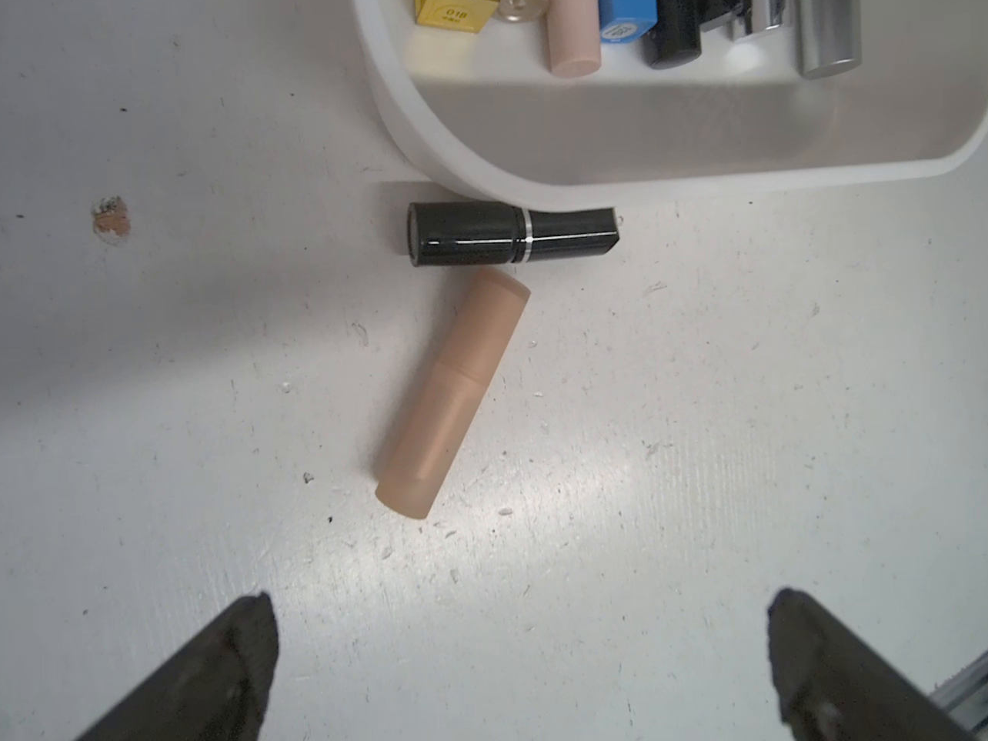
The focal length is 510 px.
tool-frame planar end effector move to the black lipstick at (512, 231) = 6 mm right / 30 mm up
the beige lipstick at (453, 392) horizontal side vs hand = Left
distance camera to the beige lipstick at (453, 392) = 187 mm
axial distance tip to the black lipstick at (512, 231) = 112 mm
